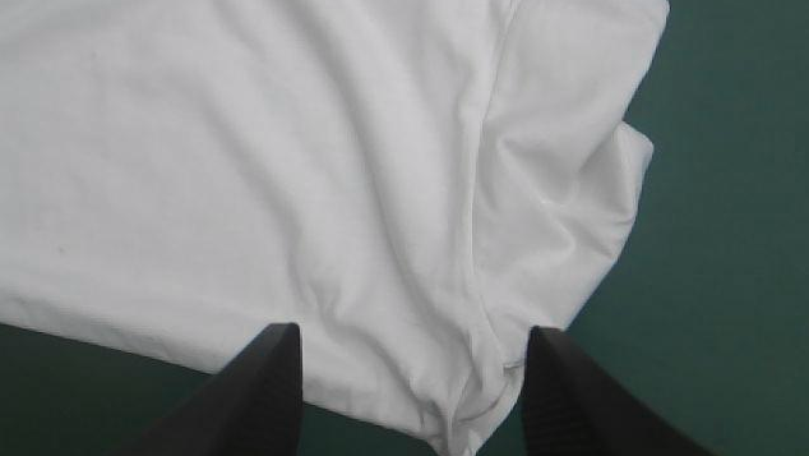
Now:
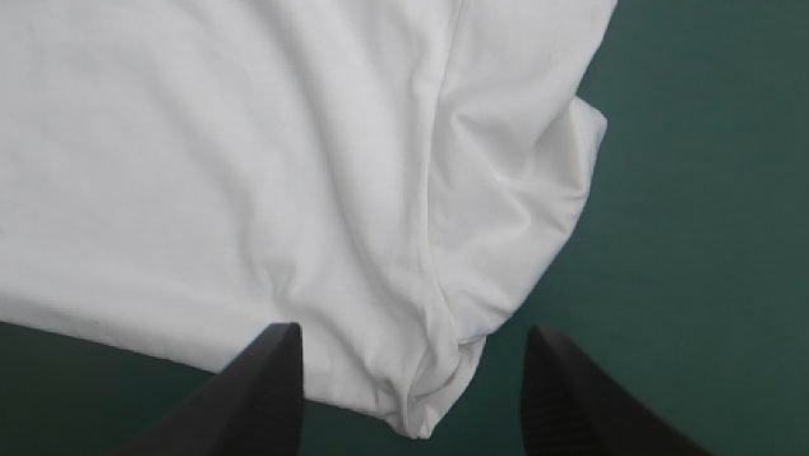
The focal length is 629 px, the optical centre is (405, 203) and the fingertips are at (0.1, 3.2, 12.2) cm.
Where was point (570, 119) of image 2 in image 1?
[617, 144]
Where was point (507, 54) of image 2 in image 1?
[552, 80]
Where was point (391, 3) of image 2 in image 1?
[438, 31]
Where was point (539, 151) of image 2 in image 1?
[584, 175]
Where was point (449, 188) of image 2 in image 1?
[494, 211]
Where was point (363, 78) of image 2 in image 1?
[409, 104]
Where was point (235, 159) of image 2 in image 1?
[284, 181]
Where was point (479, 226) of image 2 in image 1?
[523, 250]
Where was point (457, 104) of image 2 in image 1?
[502, 128]
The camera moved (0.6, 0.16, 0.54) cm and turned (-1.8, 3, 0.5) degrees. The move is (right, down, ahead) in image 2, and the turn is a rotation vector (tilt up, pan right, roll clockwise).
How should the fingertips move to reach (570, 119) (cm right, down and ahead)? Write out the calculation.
Same point in image 1: (617, 144)
Lens distortion: small, but the shift is too small to rely on once the turn is undone
Depth by eye: about 29.5 cm
Right of the camera = (x - centre x) * depth / focal length = (570 - 405) * 29.5 / 629 = 7.7 cm
Down from the camera = (y - centre y) * depth / focal length = (119 - 203) * 29.5 / 629 = -3.9 cm
From the fingertips = (right, down, depth) - fingertips = (7.7, -3.9, 29.5) - (0.1, 3.2, 12.2) = (7.6, -7.1, 17.3) cm
Is that point where the fingertips would close? no
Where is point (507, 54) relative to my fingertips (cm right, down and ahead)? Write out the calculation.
Same point in image 1: (552, 80)
Lens distortion: small
With the camera's turn undone = (552, 80) rotated by (1.8, -3, -0.5) degrees = (517, 60)
Disparity in x = 517 - 507 = 10 px
Pixels from centre = 517 - 405 = 112 px
Depth = (focal length * move right - pixels from centre * move ahead) / disparity = (629 * 0.6 - 112 * 0.54) / 10 = (377.4 - 60.48) / 10 = 316.92 / 10 = 31.7 cm
Right of the camera = (x - centre x) * depth / focal length = (507 - 405) * 31.7 / 629 = 5.1 cm
Down from the camera = (y - centre y) * depth / focal length = (54 - 203) * 31.7 / 629 = -7.5 cm
From the fingertips = (right, down, depth) - fingertips = (5.1, -7.5, 31.7) - (0.1, 3.2, 12.2) = (5.0, -10.7, 19.5) cm
Is that point where the fingertips would close? no
